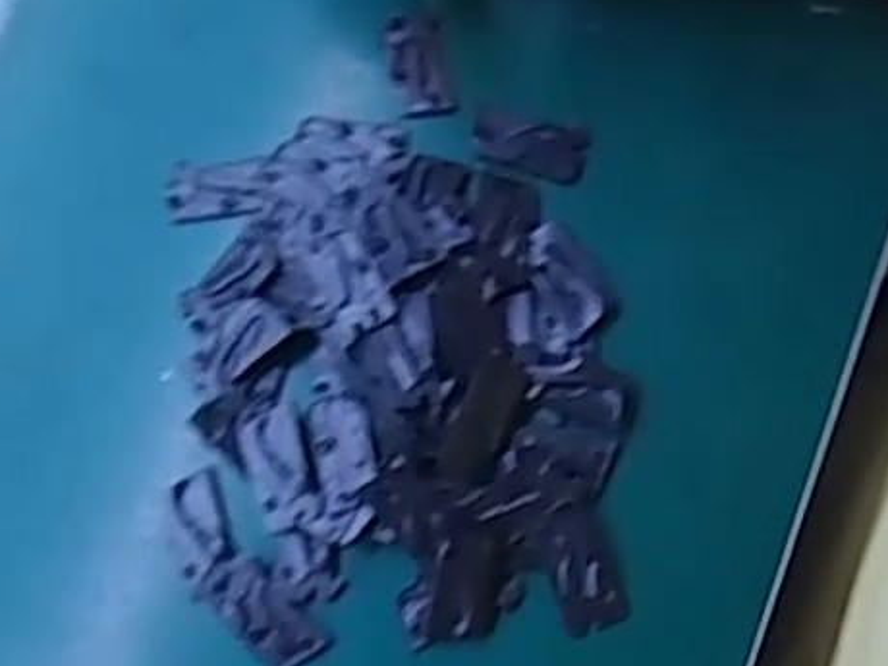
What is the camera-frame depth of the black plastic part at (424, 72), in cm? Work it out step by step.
Edges: (404, 14), (430, 117)
Actual span across the line of sight ≈ 3.2 cm
Apparent span = √((430 - 404)² + (117 - 14)²) = 106 px
Focal length ≈ 1230 px
Depth = focal length × actual span / apparent span = 1230 × 3.2 / 106 = 37.1 cm
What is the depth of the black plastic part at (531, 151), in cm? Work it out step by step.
Edges: (472, 139), (588, 160)
Actual span across the line of sight ≈ 3.5 cm
Apparent span = √((588 - 472)² + (160 - 139)²) = 118 px
Depth = focal length × actual span / apparent span = 1230 × 3.5 / 118 = 36.5 cm
